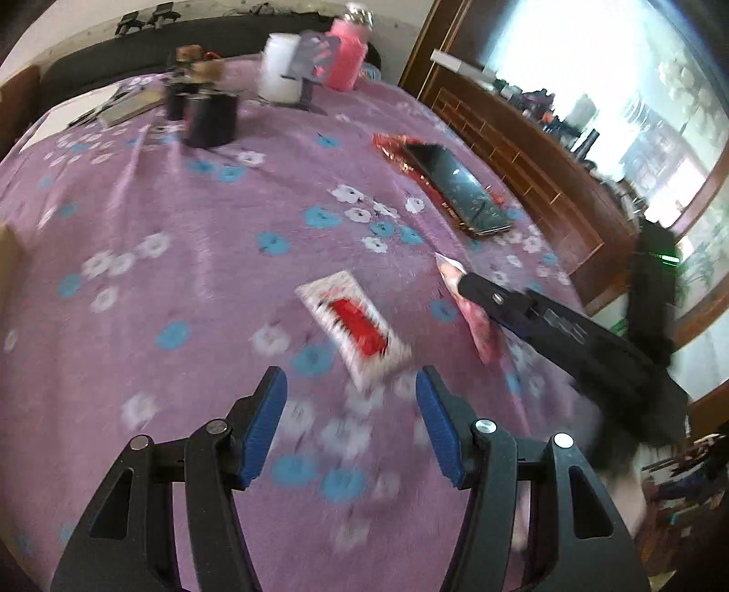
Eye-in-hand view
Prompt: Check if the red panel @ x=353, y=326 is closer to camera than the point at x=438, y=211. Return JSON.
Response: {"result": true}

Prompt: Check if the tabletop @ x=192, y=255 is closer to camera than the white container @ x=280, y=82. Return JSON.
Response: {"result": true}

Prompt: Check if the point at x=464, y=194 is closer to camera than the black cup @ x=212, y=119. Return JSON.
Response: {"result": false}

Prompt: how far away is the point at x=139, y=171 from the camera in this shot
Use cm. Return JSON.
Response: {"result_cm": 18.4}

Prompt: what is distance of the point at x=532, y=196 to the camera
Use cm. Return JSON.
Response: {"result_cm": 71.1}

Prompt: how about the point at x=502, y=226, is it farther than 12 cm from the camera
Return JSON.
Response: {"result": true}

